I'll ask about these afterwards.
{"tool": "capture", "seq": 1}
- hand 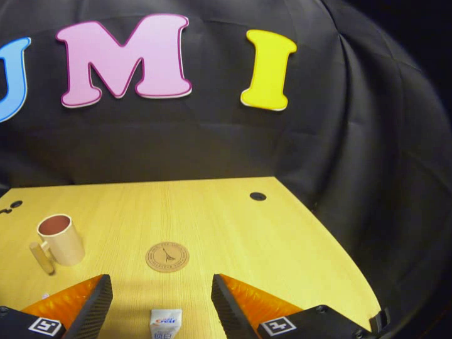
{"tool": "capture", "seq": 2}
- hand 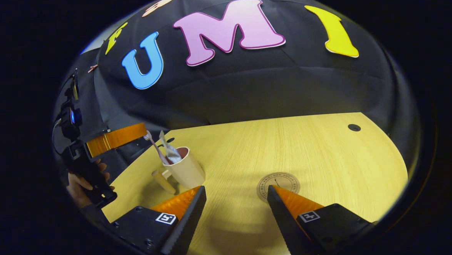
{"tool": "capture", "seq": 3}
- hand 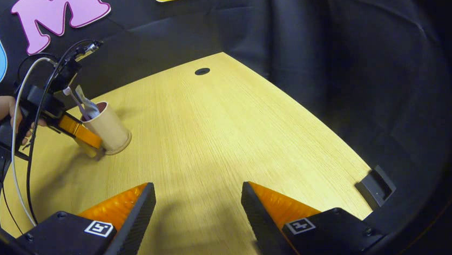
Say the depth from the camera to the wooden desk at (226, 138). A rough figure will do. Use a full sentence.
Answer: The z-distance from the camera to the wooden desk at (226, 138) is 31 cm.
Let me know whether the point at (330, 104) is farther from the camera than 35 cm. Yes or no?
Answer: yes
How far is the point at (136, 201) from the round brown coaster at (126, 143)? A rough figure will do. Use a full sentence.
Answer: A straight line from the point at (136, 201) to the round brown coaster at (126, 143) would be 27 cm long.
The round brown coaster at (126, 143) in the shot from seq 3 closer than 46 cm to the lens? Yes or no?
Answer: yes
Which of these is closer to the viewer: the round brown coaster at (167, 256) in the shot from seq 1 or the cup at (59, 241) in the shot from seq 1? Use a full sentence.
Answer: Of the round brown coaster at (167, 256) in the shot from seq 1 and the cup at (59, 241) in the shot from seq 1, nearest the camera position is the cup.
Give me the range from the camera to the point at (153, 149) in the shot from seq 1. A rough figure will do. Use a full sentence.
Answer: The z-distance from the camera to the point at (153, 149) in the shot from seq 1 is 56 cm.
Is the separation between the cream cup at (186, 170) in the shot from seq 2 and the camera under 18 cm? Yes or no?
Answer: no
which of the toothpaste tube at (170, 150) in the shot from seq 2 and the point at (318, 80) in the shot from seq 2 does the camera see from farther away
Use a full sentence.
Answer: Of the toothpaste tube at (170, 150) in the shot from seq 2 and the point at (318, 80) in the shot from seq 2, the one farther from the camera is the point at (318, 80) in the shot from seq 2.
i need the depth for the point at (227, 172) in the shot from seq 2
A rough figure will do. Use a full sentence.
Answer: The depth of the point at (227, 172) in the shot from seq 2 is 29 cm.
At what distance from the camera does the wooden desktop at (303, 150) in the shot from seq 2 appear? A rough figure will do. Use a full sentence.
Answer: The estimated depth of the wooden desktop at (303, 150) in the shot from seq 2 from the camera is 27 cm.
